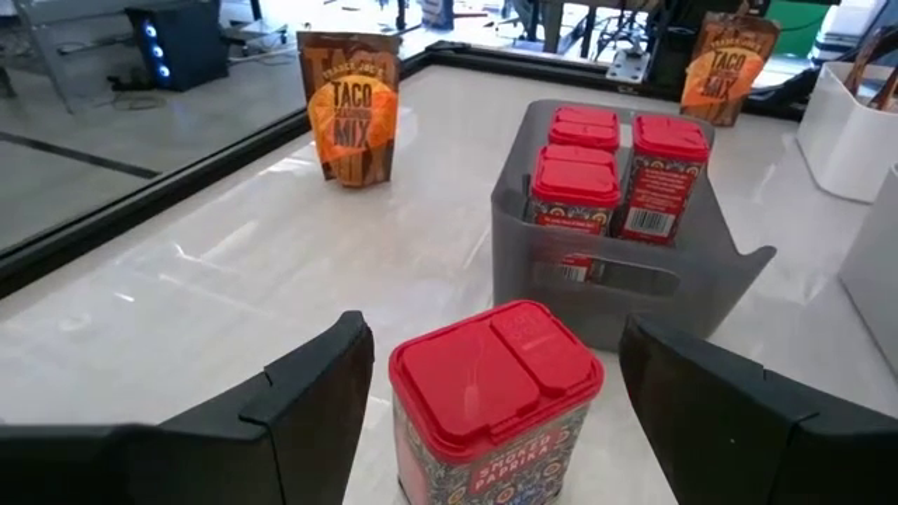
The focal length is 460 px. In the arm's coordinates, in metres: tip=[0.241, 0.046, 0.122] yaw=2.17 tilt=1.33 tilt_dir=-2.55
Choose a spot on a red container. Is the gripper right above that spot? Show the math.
Red container: at (490, 400)
Where the gripper would land: (484, 426)
Offset right in the picture ~ 0.001 m
Offset up in the picture ~ 0.007 m
Picture right, in the arm's axes = (cos(yaw), sin(yaw)) = (cos(2.17), sin(2.17)) = (-0.564, 0.826)
Picture up, in the arm's axes = (-sin(yaw), cos(yaw)) = (-0.826, -0.564)
Move = offset right * picture right + offset up * picture up = 0.001 * (-0.564, 0.826) + 0.007 * (-0.826, -0.564) = (-0.006, -0.003) m
Goal = tip + move = (0.241, 0.046) + (-0.006, -0.003) = (0.235, 0.043) m
Distance to move = sqrt((-0.006)**2 + (-0.003)**2) = 0.007 m
Lined up (within 0.02 m)? 0.007 < 0.02, so yes
